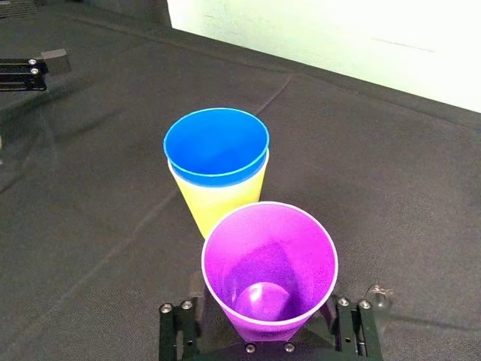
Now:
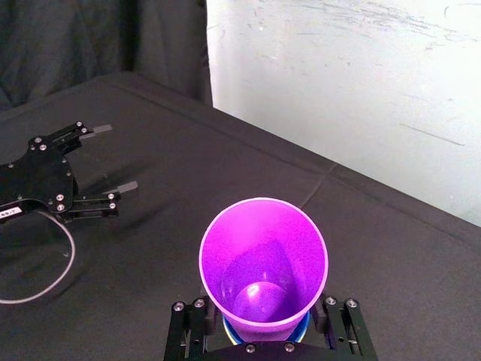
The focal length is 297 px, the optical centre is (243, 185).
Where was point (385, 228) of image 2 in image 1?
[359, 113]
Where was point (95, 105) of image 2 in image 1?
[35, 32]
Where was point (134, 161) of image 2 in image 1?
[82, 77]
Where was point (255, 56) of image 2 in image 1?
out of view
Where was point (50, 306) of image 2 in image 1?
out of view
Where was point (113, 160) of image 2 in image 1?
[57, 78]
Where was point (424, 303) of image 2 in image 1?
[403, 172]
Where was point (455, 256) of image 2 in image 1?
[432, 131]
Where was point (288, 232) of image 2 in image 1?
moved
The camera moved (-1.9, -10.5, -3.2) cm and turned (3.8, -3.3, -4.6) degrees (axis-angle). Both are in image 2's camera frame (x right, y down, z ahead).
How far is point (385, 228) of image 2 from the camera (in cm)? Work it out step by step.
Same point in image 1: (359, 113)
Lens distortion: small
With the camera's turn undone = (359, 113) rotated by (-3.8, 3.3, 4.6) degrees = (382, 142)
Shift in y = 142 - 228 = -86 px
Pixels from centre = 142 - 185 = -43 px
Depth = (focal length * move down - pixels from centre * move ahead) / shift = (297 * (-10.5) - (-43) * (-3.2)) / (-86) = (-3118.5 - 137.6) / (-86) = -3256.1 / (-86) = 37.9 cm
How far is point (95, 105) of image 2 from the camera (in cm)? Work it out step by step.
Same point in image 1: (35, 32)
Lens distortion: small
With the camera's turn undone = (35, 32) rotated by (-3.8, 3.3, 4.6) degrees = (77, 47)
Shift in y = 47 - 105 = -58 px
Pixels from centre = 47 - 185 = -138 px
Depth = (focal length * move down - pixels from centre * move ahead) / shift = (297 * (-10.5) - (-138) * (-3.2)) / (-58) = (-3118.5 - 441.6) / (-58) = -3560.1 / (-58) = 61.4 cm
